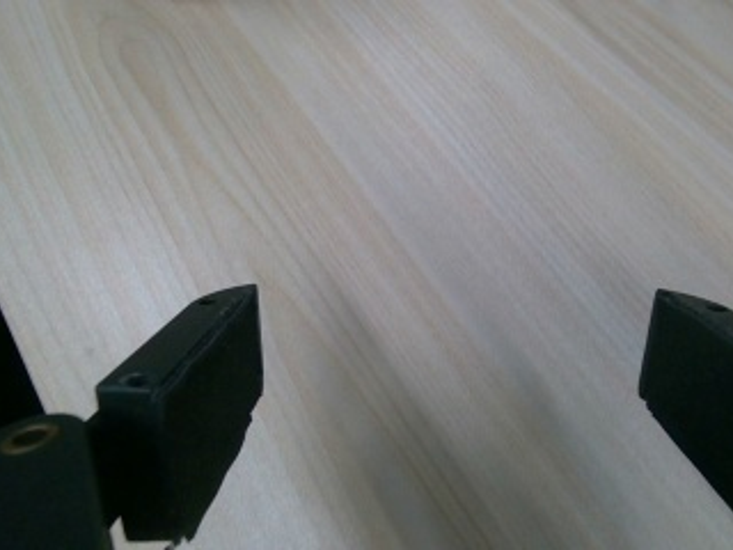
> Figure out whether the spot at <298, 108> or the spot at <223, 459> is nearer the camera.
The spot at <223, 459>
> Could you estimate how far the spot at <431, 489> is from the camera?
12.3 centimeters
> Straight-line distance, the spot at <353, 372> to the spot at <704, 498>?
9.2 centimeters
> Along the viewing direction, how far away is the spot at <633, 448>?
12.0 centimeters
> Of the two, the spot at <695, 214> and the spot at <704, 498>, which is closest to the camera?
The spot at <704, 498>
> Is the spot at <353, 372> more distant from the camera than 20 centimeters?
No
